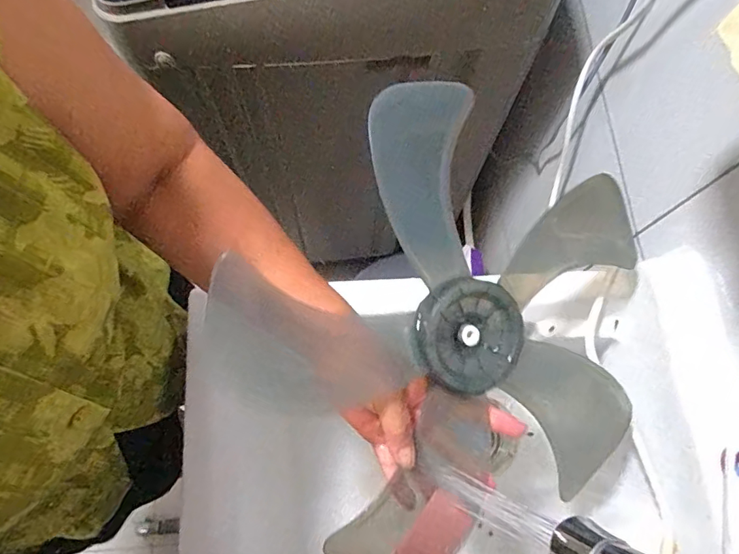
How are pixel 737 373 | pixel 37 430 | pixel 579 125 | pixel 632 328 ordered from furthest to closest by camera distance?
pixel 579 125, pixel 632 328, pixel 737 373, pixel 37 430

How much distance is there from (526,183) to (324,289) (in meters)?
0.57

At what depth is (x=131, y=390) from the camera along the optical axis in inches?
15.98

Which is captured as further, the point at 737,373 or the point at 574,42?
the point at 574,42

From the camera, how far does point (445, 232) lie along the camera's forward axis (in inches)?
14.77

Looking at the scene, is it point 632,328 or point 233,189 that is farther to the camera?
point 632,328

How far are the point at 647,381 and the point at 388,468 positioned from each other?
0.911 ft

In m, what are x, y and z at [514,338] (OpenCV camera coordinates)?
(0.116, 0.049, 0.389)

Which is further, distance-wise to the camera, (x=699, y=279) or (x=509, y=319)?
(x=699, y=279)

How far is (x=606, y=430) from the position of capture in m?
0.48

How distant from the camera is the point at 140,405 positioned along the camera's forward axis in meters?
0.42

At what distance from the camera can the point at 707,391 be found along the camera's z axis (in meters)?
0.43

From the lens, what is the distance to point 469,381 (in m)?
0.38

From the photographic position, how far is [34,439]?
25.9cm

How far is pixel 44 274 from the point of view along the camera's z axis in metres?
0.24

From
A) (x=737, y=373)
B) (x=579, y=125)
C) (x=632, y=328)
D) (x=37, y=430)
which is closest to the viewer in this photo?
(x=37, y=430)

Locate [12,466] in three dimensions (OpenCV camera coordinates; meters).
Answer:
(-0.184, 0.098, 0.250)

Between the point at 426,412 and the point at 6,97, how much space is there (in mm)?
326

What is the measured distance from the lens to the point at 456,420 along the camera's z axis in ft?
1.27

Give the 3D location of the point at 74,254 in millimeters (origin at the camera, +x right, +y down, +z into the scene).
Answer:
(-156, -12, 258)

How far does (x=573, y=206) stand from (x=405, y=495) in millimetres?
277

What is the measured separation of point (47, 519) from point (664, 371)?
545 millimetres

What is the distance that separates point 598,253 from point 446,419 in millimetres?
202
